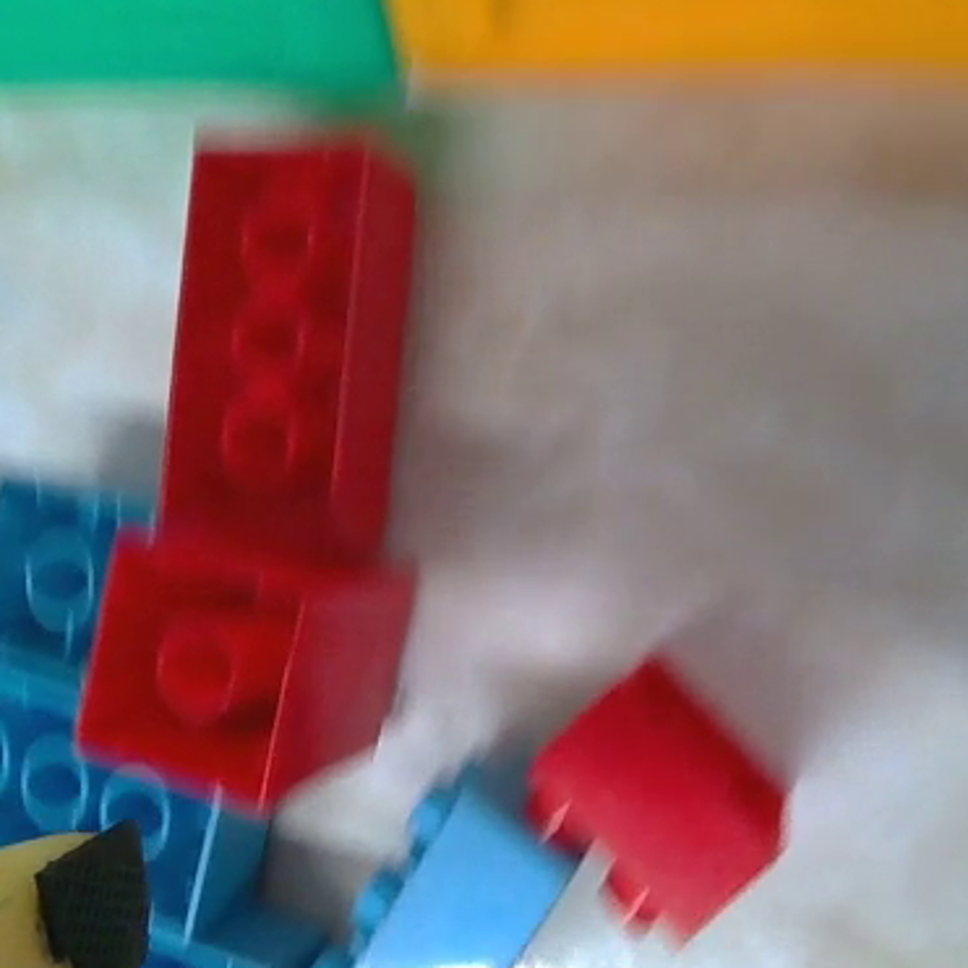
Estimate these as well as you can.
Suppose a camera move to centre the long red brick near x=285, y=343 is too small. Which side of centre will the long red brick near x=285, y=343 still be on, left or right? left
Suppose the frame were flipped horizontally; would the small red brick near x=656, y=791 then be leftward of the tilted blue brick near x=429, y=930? yes
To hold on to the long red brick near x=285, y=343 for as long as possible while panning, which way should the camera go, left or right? left
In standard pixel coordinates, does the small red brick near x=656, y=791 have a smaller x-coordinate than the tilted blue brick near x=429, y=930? no
